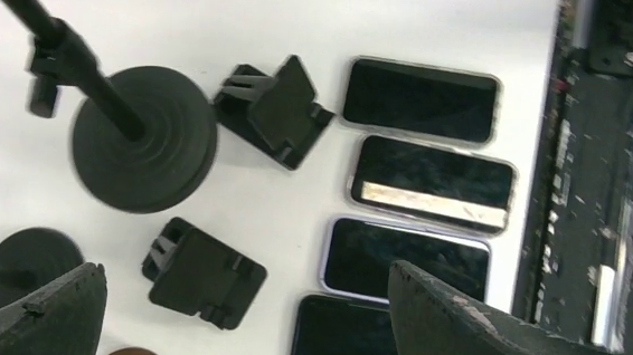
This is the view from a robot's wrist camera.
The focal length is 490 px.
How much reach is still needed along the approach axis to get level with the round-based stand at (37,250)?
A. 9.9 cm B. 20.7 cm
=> B. 20.7 cm
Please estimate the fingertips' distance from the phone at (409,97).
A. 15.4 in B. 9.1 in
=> A. 15.4 in
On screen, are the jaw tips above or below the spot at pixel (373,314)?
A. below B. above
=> B. above
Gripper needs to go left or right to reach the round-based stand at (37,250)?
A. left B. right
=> A. left
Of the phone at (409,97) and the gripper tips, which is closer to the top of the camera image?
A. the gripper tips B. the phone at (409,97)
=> B. the phone at (409,97)
